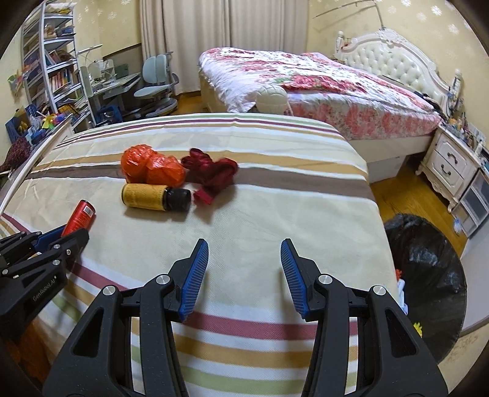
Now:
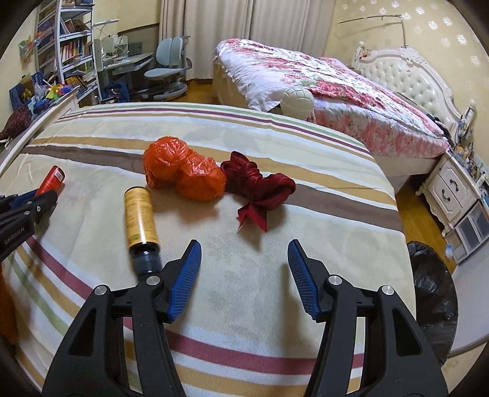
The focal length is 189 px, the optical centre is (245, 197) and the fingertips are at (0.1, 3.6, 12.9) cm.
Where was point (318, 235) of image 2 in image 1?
[271, 208]
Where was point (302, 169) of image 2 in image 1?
[258, 154]
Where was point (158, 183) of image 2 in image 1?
[133, 181]
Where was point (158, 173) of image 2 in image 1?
[131, 172]
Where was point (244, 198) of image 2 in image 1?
[200, 183]
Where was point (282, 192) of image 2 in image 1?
[224, 172]
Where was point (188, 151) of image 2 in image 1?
[151, 153]
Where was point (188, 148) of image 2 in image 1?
[153, 151]
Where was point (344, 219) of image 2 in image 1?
[298, 191]
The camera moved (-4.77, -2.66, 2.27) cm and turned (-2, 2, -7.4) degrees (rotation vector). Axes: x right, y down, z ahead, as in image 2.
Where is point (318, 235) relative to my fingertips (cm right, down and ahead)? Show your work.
Same point in image 1: (271, 208)
Lens distortion: too large to triangulate
Depth: about 14.6 cm
Right of the camera: about 6.1 cm
Down from the camera: about 3.2 cm
From the fingertips = (right, down, depth) - fingertips = (6.1, 3.2, 14.6) - (0.1, 3.6, 12.9) = (6.0, -0.4, 1.7) cm
Would the fingertips close on that exact spot? no
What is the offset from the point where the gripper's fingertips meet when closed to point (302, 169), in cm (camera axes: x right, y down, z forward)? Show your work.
Same point in image 1: (258, 154)
Lens distortion: small
With the camera's turn undone = (258, 154) rotated by (2, -2, 7.4) degrees = (257, 149)
Disparity in x = 257 - 302 = -45 px
Pixels from centre = 257 - 245 = 12 px
Depth = (focal length * move right - pixels from centre * move ahead) / disparity = (189 * (-4.77) - 12 * 2.27) / (-45) = (-901.53 - 27.24) / (-45) = -928.77 / (-45) = 20.6 cm
Right of the camera: about 6.5 cm
Down from the camera: about -3.2 cm
From the fingertips = (right, down, depth) - fingertips = (6.5, -3.2, 20.6) - (0.1, 3.6, 12.9) = (6.4, -6.8, 7.7) cm
Would the fingertips close on that exact spot? no
